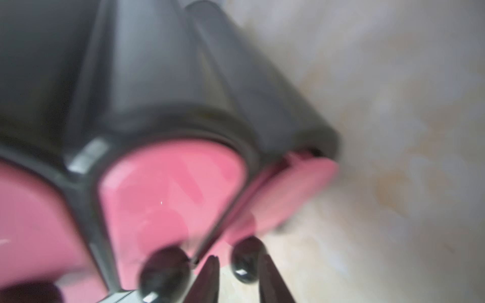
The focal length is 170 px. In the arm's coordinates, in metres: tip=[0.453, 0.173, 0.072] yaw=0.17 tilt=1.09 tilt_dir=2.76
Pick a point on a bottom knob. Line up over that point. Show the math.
Bottom knob: at (246, 259)
Going straight down, the gripper lands at: (304, 235)
Gap right in the picture ≈ -0.011 m
Gap up in the picture ≈ -0.009 m
Picture right, in the arm's axes = (cos(yaw), sin(yaw)) = (cos(0.17), sin(0.17)) = (0.986, 0.169)
Picture up, in the arm's axes = (-sin(yaw), cos(yaw)) = (-0.169, 0.986)
Move = gap right * picture right + gap up * picture up = -0.011 * (0.986, 0.169) + (-0.009) * (-0.169, 0.986) = (-0.009, -0.011) m
Goal = tip + move = (0.453, 0.173) + (-0.009, -0.011) = (0.444, 0.162) m
Distance to move = sqrt((-0.009)^2 + (-0.011)^2) = 0.014 m
Lined up already (within 0.02 m)? 0.014 < 0.02, so yes
